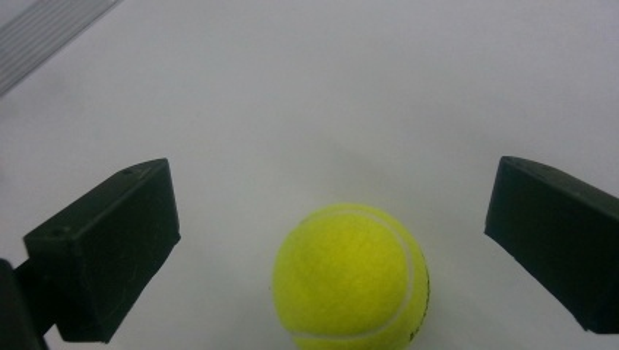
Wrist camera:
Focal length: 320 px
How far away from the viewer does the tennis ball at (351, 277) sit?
107 mm

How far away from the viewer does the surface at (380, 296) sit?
106 mm

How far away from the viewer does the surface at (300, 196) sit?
195 mm

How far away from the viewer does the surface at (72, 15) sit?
319 mm

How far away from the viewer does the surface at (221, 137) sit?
224 mm

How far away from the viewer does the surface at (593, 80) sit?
186 mm

